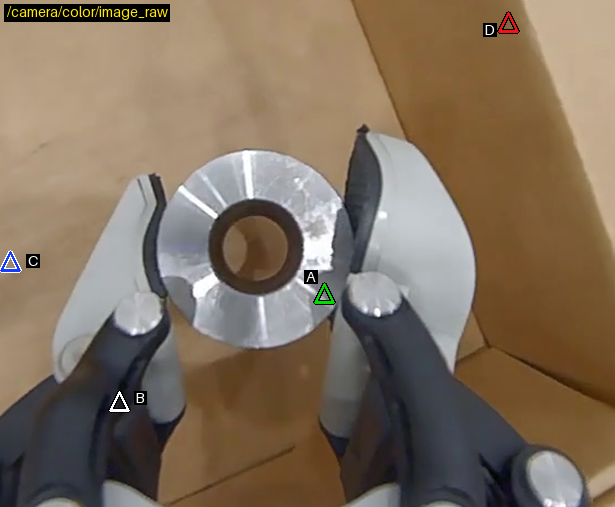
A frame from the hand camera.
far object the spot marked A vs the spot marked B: The spot marked A.
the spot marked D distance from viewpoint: 11.4 cm.
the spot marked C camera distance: 15.4 cm.
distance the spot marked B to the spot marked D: 10.9 cm.
